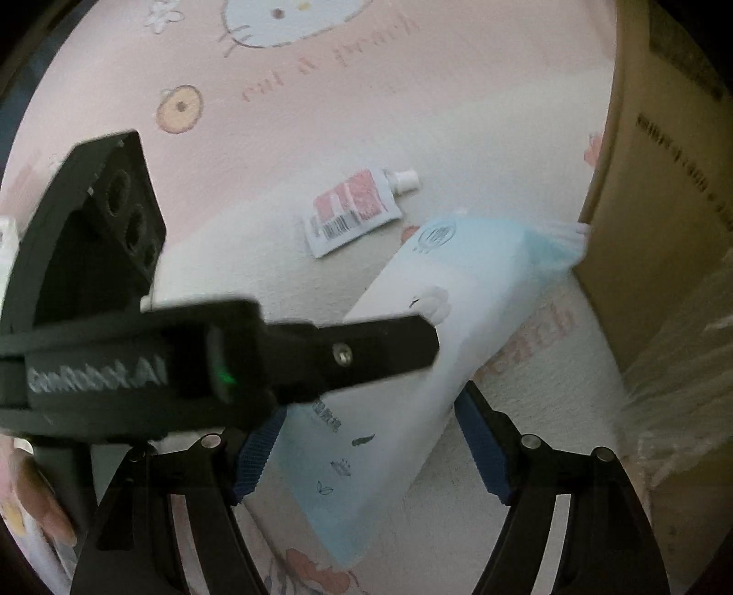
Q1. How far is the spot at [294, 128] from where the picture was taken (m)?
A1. 0.265

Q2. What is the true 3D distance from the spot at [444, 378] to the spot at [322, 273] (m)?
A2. 0.150

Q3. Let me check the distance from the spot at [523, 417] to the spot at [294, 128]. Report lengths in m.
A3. 0.346

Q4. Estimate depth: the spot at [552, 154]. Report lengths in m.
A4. 0.205

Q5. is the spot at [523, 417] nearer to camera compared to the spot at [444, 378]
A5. No

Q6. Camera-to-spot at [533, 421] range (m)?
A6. 0.144

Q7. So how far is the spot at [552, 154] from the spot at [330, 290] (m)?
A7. 0.254

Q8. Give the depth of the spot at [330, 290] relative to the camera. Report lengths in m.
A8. 0.219

